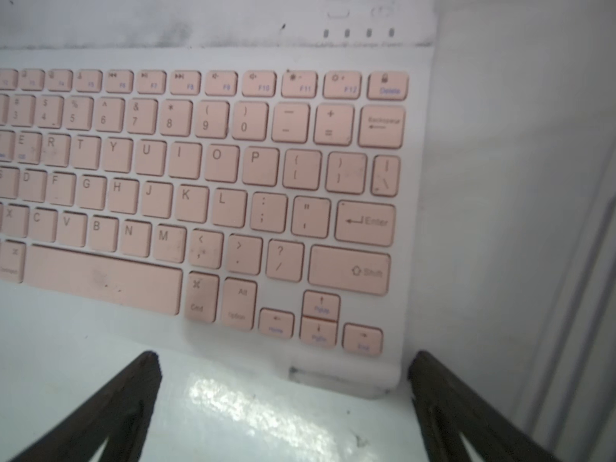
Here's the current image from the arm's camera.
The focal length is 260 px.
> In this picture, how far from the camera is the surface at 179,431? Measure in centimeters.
~11 cm
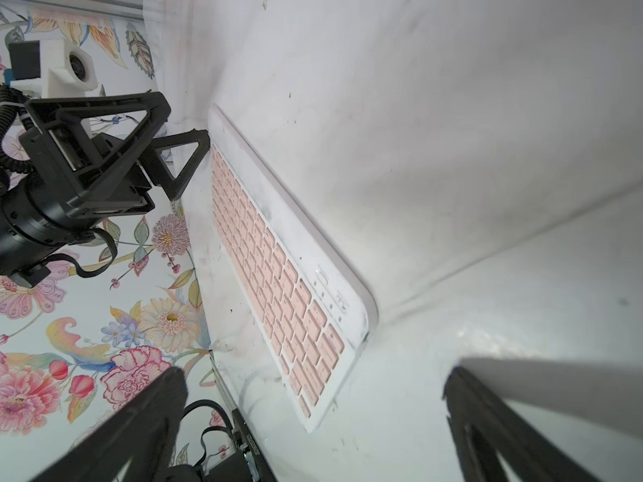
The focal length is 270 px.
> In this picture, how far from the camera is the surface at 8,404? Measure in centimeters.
~49 cm
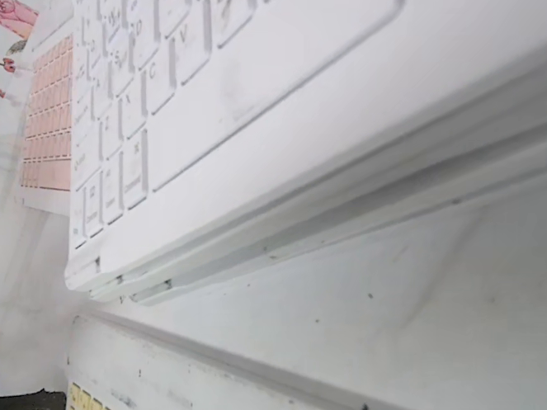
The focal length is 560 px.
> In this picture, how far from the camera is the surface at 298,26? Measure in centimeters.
~11 cm
